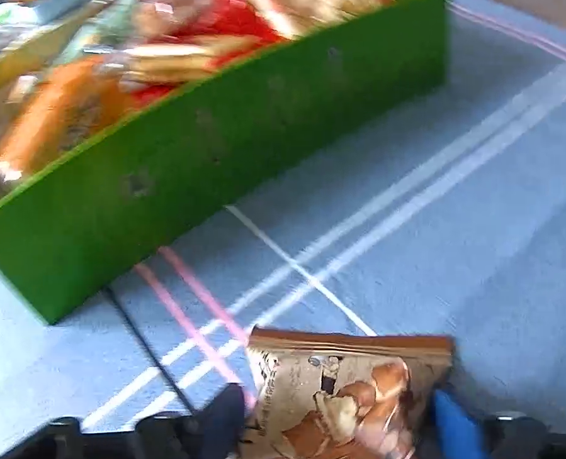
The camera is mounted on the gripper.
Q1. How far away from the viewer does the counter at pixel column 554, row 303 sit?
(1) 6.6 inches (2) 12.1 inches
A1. (1)

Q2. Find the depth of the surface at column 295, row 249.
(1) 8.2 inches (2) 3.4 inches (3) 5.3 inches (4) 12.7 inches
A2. (1)

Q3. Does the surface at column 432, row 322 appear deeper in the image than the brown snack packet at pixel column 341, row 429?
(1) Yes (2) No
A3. (1)

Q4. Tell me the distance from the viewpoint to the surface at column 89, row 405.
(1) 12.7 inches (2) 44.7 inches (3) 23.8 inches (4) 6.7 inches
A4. (4)

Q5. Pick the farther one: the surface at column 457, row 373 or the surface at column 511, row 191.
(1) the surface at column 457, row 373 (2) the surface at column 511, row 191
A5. (2)

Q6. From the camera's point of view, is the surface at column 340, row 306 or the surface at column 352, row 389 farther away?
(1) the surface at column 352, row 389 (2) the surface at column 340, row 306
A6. (2)

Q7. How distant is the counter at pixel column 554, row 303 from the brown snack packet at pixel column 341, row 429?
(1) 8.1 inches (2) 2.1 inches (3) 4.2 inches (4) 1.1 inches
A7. (3)

